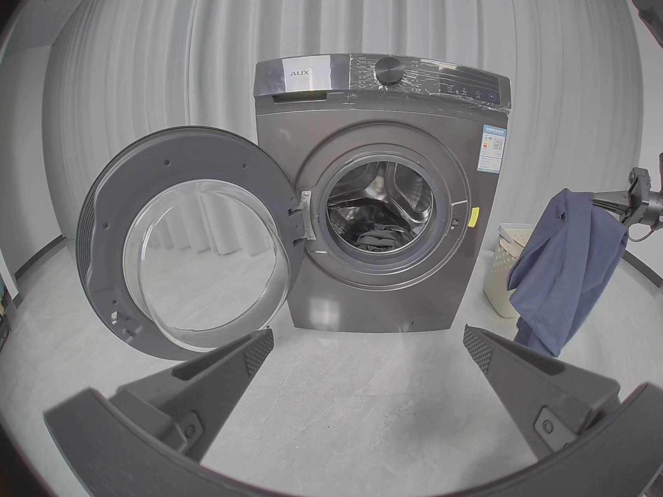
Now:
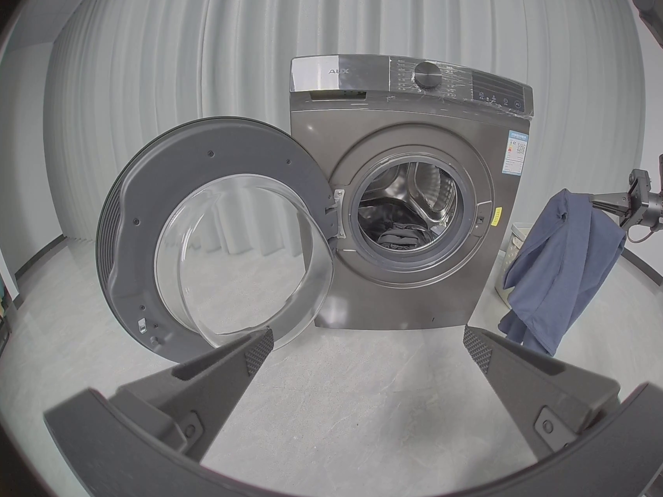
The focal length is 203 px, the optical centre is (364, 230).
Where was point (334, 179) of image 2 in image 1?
[300, 180]
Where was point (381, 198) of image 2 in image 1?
[362, 199]
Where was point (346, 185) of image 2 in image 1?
[312, 187]
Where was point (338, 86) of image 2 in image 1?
[299, 88]
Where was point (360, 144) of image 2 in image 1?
[324, 145]
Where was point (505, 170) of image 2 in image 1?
[481, 168]
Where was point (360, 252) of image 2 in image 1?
[331, 254]
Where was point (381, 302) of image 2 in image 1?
[357, 304]
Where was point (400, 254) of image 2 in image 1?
[375, 256]
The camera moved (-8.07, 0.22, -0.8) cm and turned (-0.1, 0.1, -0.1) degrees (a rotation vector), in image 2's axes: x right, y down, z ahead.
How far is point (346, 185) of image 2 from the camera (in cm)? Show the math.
Match in image 1: (312, 187)
Lens distortion: small
Corrected for the turn = (312, 187) rotated by (0.1, -0.1, 0.1) degrees = (312, 187)
Parallax in x = 312 - 346 = -34 px
Pixels from centre = 312 - 364 = -52 px
Depth = (focal length × move right - pixels from centre × move ahead) / parallax = (203 × (-8.07) - (-52) × (-0.8)) / (-34) = (-1638.21 - 41.6) / (-34) = -1679.81 / (-34) = 49.4 cm
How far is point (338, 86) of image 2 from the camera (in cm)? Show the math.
Match in image 1: (299, 88)
Lens distortion: too large to triangulate
Estimated depth ≈ 36.6 cm
